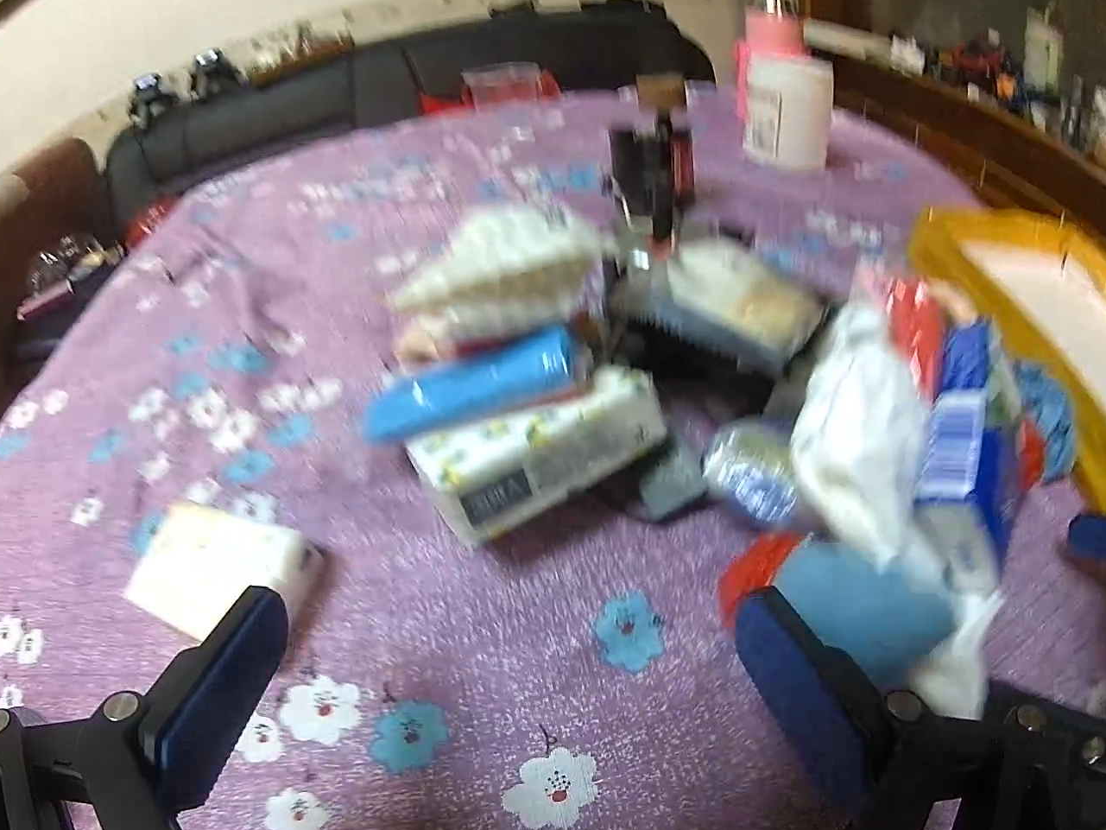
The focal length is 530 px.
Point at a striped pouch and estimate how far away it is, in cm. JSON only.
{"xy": [507, 269], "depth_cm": 14.8}
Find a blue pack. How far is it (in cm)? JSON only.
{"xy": [472, 385], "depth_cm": 16.6}
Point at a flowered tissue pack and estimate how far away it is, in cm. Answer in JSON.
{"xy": [541, 450], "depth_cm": 15.1}
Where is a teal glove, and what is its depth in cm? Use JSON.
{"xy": [852, 605], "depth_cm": 10.8}
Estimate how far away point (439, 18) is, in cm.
125.3
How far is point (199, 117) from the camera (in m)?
1.11
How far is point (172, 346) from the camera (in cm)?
29.2
